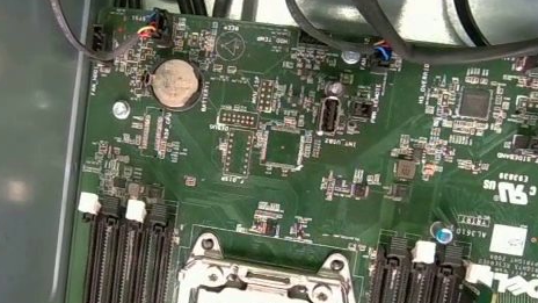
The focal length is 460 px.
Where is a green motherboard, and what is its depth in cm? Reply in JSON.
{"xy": [288, 145], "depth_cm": 19.5}
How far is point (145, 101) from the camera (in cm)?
20.1
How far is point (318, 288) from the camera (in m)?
0.189
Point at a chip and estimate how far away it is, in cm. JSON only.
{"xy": [475, 99], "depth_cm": 18.4}
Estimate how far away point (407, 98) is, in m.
0.188
